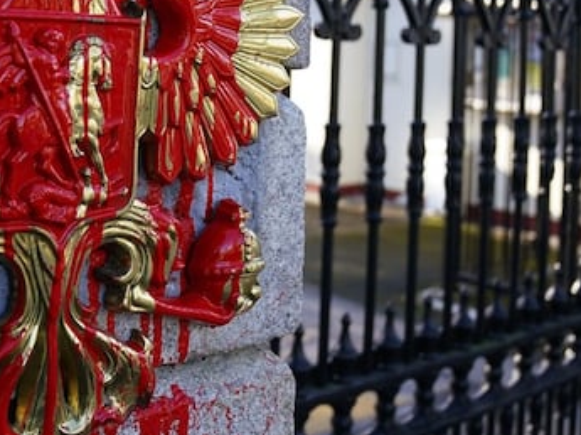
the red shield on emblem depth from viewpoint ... 4.8 ft
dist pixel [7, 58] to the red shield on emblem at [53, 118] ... 0.3 ft
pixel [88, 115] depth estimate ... 4.9 ft
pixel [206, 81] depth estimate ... 5.3 ft
